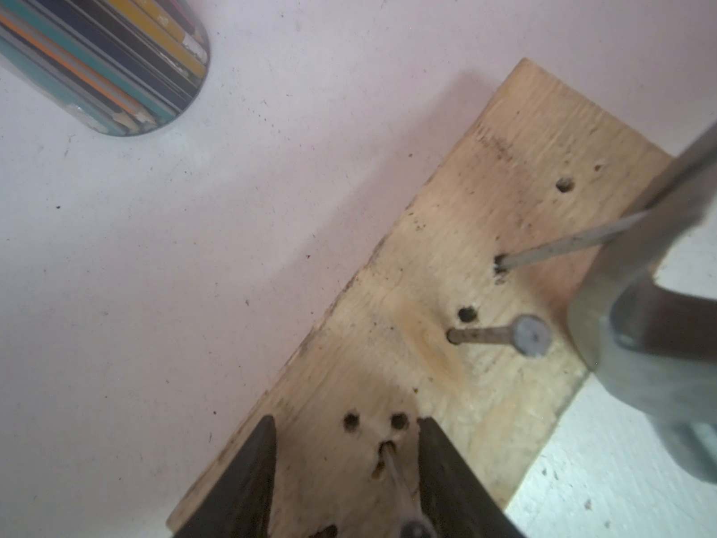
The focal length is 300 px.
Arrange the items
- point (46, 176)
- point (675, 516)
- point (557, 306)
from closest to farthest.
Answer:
point (557, 306)
point (675, 516)
point (46, 176)

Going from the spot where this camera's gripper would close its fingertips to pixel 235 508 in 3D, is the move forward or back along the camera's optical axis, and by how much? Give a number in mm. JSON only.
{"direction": "back", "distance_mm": 34}

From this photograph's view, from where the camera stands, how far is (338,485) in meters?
0.098

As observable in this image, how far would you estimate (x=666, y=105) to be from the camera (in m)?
0.157

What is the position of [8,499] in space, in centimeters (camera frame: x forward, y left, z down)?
(13.0, 15.9, 9.8)

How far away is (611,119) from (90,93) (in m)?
0.215

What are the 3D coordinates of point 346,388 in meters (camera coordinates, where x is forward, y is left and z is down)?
(0.102, 0.004, 0.038)

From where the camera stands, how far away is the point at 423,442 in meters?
0.089

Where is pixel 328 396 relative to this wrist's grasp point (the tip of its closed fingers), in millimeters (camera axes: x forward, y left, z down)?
(6, 6, -9)

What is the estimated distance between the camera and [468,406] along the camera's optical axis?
0.336 feet

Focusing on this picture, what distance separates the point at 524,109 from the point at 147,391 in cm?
19.9

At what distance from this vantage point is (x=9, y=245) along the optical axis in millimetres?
147

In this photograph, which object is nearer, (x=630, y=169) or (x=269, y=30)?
(x=630, y=169)

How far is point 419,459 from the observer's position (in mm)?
96

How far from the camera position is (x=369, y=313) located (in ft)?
0.350

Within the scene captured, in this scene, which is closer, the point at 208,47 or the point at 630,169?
the point at 630,169

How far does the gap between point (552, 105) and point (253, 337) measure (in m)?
0.155

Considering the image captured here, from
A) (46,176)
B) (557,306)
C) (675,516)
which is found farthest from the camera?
(46,176)

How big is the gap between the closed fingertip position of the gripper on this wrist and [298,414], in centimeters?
1.7

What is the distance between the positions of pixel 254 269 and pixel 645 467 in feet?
0.620

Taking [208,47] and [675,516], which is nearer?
[675,516]

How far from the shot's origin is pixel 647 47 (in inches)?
6.35

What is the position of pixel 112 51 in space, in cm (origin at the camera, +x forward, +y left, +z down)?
(11.5, 9.9, -8.2)

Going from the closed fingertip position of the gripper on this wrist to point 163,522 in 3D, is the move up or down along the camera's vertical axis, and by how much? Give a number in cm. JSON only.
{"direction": "down", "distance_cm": 5.5}

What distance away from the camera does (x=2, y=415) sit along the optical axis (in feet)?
0.444

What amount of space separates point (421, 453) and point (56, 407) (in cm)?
16.7

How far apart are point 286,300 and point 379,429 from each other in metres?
0.069
